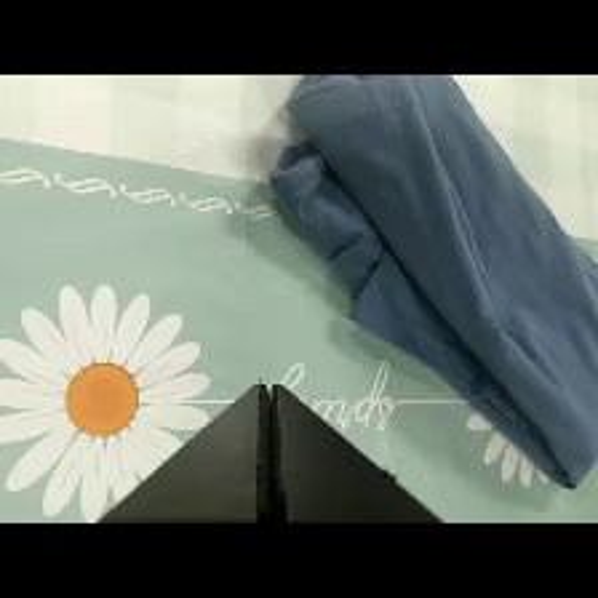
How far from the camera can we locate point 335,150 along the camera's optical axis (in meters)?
0.384

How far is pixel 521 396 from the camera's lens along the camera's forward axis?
435 mm

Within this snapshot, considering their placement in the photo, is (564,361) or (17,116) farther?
(564,361)

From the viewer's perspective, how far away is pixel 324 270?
0.413 metres

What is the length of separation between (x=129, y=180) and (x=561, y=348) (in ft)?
1.053

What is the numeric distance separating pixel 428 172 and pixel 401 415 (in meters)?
0.160

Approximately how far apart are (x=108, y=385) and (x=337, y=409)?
0.146 meters

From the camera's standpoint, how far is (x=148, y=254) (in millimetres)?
358

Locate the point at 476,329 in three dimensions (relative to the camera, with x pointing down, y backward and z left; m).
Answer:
(0.013, -0.407, -0.125)

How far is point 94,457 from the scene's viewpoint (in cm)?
33.2

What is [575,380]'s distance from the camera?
461mm

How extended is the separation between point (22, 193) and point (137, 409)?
128 mm

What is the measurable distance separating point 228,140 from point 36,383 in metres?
0.181

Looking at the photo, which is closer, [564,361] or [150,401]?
[150,401]

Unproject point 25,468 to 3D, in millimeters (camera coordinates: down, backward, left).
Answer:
(79, -316, 125)

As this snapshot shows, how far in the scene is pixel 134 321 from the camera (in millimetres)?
350

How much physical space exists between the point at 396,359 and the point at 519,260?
11.2 centimetres

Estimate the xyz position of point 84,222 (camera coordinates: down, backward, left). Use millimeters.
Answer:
(-46, -343, 104)

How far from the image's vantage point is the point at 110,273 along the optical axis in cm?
34.7

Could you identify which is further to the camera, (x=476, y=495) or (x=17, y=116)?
(x=476, y=495)

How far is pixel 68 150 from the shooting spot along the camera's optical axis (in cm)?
34.4
